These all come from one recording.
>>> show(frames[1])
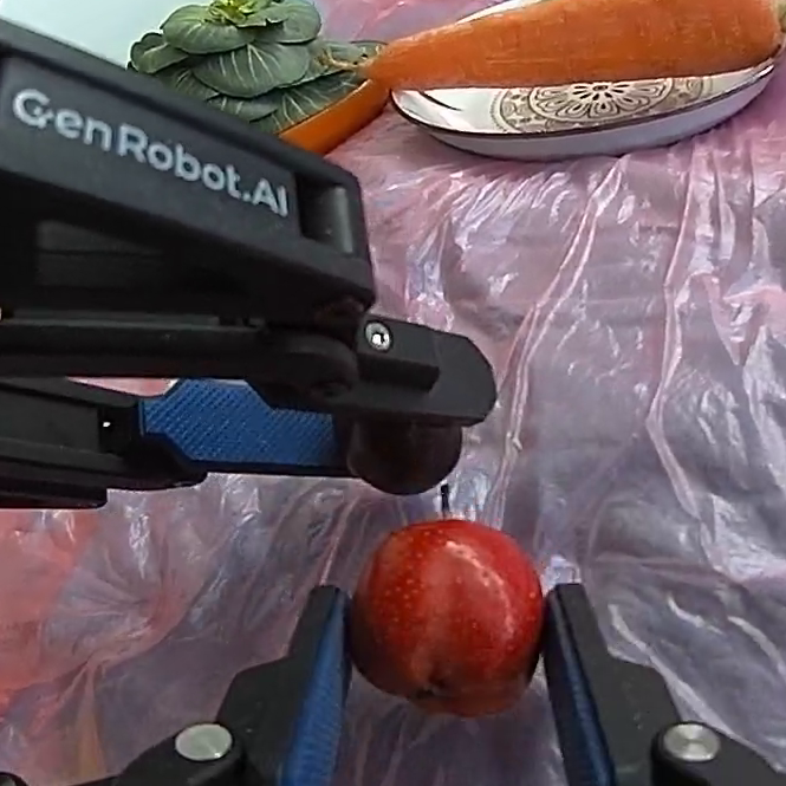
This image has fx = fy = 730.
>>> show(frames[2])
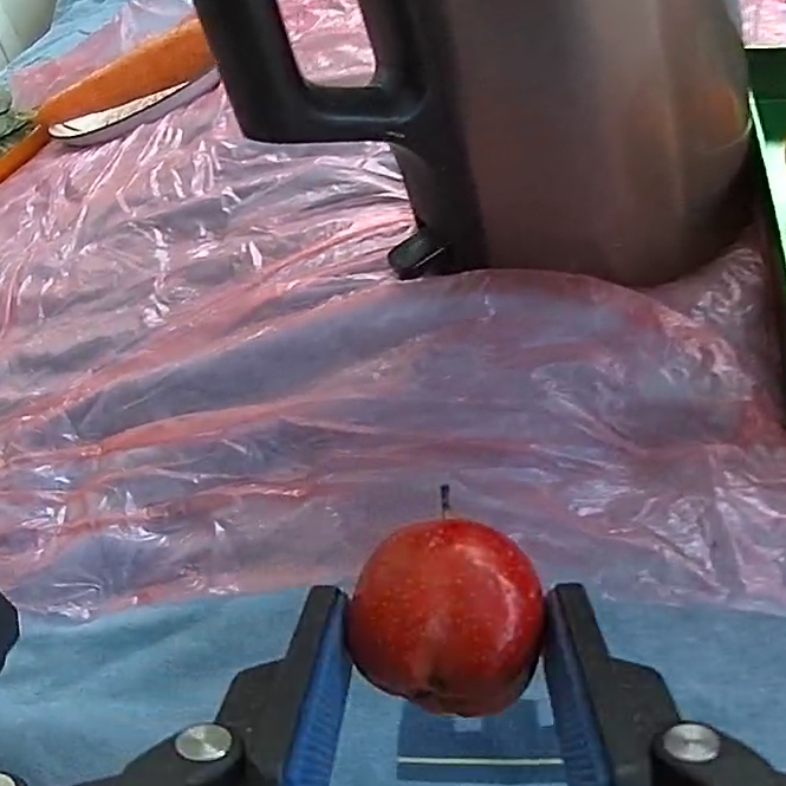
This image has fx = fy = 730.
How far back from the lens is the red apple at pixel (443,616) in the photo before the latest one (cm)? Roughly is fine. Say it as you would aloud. Eleven centimetres
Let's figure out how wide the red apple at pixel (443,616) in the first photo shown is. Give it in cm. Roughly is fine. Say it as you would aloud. Three centimetres
